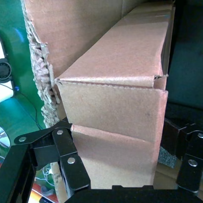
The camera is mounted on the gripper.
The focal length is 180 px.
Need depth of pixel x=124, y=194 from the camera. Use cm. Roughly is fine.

7 cm

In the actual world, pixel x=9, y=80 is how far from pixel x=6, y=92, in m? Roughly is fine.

0.12 m

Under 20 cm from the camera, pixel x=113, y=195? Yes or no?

yes

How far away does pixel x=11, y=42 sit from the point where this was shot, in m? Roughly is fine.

1.54 m

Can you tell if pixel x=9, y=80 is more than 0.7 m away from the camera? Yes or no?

yes

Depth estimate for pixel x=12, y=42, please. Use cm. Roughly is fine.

153 cm

